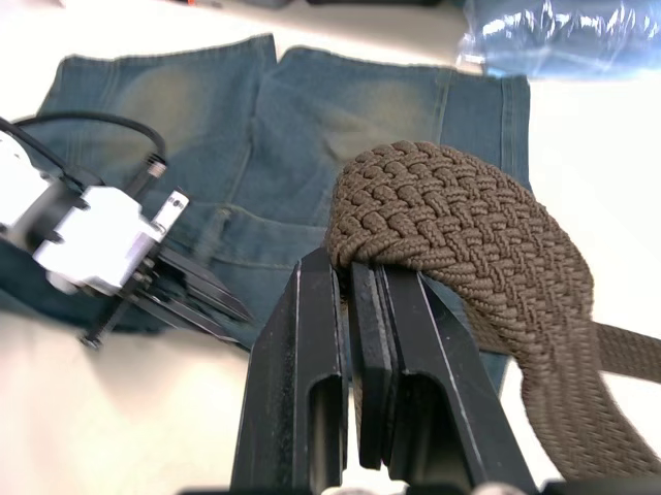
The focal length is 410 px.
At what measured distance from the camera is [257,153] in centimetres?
41.4

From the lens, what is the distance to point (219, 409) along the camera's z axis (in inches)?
11.12

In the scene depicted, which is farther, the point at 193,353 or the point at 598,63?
the point at 598,63

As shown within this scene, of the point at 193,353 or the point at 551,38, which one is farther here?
the point at 551,38

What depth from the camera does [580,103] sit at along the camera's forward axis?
1.532ft

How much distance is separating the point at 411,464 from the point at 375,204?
0.155 feet

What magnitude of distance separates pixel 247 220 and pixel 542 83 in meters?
0.405

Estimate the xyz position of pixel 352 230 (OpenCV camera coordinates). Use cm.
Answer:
(0.5, -0.3, 8.2)

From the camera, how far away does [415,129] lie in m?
0.441

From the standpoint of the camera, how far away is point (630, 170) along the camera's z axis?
40.1 cm

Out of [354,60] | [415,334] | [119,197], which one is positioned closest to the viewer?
[415,334]

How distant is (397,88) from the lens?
47.9 cm

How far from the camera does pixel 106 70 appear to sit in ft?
1.685

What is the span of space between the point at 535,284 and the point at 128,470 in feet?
0.961

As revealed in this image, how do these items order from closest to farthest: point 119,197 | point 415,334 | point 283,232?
point 415,334 → point 119,197 → point 283,232

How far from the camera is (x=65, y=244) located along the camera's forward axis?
235 millimetres

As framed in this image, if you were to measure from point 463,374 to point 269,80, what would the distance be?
49.0 centimetres

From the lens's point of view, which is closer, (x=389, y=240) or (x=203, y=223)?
(x=389, y=240)

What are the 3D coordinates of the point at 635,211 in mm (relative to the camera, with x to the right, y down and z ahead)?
(284, -30, 370)

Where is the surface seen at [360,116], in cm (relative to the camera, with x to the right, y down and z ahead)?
(3.6, -14.4, 45.6)

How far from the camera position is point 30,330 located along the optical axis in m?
0.327

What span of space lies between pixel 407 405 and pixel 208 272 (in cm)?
25.7

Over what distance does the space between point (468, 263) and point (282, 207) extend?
307 mm
